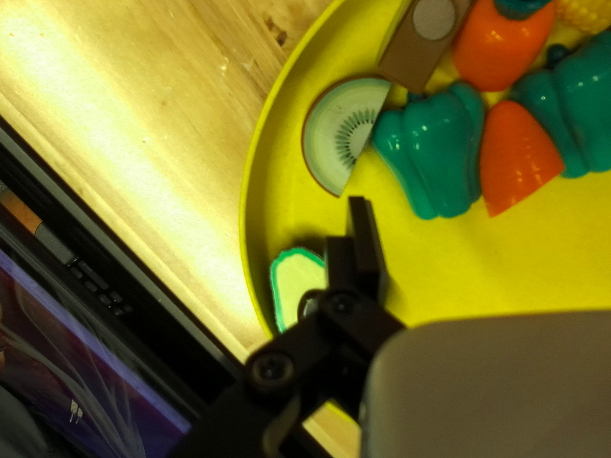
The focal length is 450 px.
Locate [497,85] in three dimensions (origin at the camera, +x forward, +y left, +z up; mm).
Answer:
(183, -79, 59)

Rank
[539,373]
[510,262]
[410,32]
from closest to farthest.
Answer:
[539,373] < [410,32] < [510,262]

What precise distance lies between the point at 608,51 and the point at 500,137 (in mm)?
49

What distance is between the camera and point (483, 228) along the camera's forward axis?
216 mm

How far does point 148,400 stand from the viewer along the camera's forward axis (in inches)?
9.37

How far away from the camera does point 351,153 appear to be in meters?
0.181

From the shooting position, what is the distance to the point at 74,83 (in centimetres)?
19.1

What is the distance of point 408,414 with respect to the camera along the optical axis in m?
0.064

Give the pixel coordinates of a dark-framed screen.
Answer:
(69, 364)

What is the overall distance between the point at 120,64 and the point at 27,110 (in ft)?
0.150

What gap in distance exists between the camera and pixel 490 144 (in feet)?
0.601

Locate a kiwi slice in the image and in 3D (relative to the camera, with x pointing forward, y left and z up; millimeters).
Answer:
[337, 131], at (178, -13, 39)

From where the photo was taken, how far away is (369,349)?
0.296ft

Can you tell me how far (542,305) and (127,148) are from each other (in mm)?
219

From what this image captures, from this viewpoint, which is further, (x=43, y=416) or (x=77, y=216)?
(x=43, y=416)

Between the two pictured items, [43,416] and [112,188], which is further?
[43,416]

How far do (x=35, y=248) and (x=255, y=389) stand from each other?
0.155m

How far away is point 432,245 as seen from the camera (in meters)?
0.219

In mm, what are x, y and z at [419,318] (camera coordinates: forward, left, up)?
(233, -59, -47)
